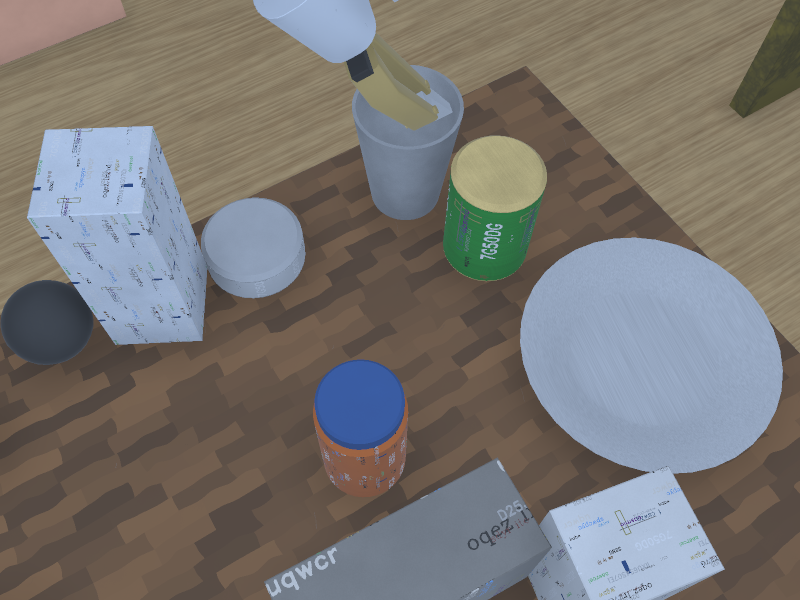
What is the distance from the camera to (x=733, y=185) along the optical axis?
5.026 feet

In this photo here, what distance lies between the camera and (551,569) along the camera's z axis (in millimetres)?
498

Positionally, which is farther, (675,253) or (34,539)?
(675,253)

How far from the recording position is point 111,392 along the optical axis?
0.630 metres

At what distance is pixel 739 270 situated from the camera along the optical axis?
4.720ft

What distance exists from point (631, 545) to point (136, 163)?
1.259 feet

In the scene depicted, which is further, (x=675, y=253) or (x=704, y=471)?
(x=675, y=253)

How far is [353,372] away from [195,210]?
3.492ft

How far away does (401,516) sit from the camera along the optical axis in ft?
1.587

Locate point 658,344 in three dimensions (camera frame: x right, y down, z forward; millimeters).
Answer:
(213, 37, 652)

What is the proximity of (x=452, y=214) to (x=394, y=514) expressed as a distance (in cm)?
25.1

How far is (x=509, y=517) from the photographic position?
0.484m

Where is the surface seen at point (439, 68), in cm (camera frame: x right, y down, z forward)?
(8.3, -48.9, 167.2)

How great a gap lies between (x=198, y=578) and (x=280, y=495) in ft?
0.263

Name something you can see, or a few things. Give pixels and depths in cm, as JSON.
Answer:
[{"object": "plate", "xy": [651, 355], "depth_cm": 64.7}]

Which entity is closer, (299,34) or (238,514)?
(299,34)

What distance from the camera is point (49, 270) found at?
1.422 m

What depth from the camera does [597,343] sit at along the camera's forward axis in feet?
2.139
